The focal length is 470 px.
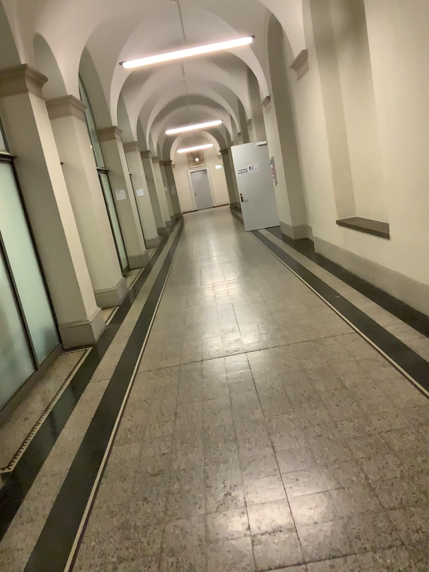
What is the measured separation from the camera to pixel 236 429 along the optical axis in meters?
2.98

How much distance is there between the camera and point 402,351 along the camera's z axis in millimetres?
3639

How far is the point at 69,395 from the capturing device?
4.05 m

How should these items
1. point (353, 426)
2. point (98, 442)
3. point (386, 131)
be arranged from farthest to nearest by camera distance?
point (386, 131) → point (98, 442) → point (353, 426)

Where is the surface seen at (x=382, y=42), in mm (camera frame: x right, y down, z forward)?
(1434, -2017, 4027)

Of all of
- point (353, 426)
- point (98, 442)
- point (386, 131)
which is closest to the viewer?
point (353, 426)

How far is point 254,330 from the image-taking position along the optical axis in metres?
4.74

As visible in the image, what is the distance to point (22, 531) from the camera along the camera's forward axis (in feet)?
7.81

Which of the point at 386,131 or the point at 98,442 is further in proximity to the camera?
the point at 386,131

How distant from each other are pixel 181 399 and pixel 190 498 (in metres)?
1.16

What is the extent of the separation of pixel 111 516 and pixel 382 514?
1.30 m

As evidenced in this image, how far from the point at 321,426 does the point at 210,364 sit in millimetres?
1470

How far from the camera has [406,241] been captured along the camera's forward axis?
4.57 metres

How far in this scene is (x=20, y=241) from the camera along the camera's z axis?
4.75 meters

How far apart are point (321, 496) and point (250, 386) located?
1.35 metres

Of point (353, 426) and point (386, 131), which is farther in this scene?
point (386, 131)

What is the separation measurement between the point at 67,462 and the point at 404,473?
6.47 ft

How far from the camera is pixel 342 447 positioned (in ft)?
8.44

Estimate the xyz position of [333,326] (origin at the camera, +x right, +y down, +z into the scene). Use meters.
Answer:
(1.13, 0.44, 4.48)

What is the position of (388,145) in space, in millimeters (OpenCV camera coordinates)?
(1601, -1228, 4324)

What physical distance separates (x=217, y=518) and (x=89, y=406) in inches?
71.4

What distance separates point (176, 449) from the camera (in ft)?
9.47
